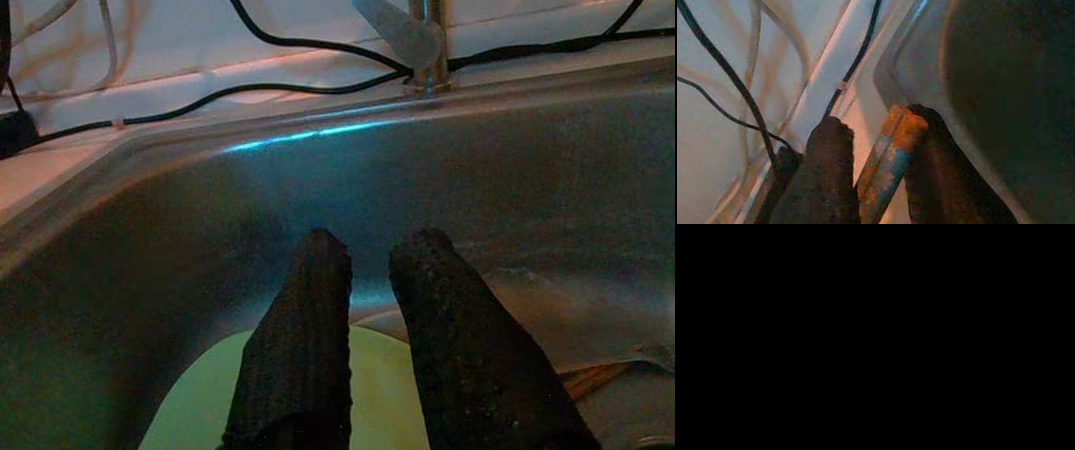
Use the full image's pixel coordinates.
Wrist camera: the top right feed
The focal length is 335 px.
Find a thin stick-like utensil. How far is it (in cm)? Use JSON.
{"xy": [886, 158], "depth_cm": 8.6}
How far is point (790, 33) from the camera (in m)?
0.331
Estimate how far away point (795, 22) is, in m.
0.328
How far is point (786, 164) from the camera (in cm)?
35.5
